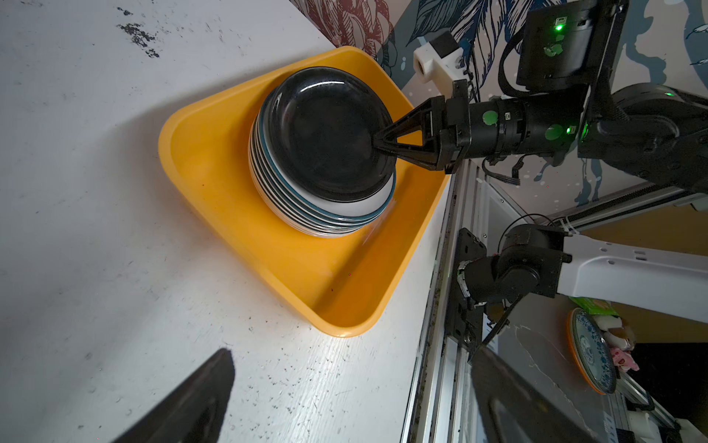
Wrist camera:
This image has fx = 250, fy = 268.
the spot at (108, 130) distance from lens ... 240 millimeters.
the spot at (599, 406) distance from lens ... 505 millimeters.
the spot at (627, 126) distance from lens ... 204 millimeters.
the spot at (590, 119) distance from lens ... 218 millimeters.
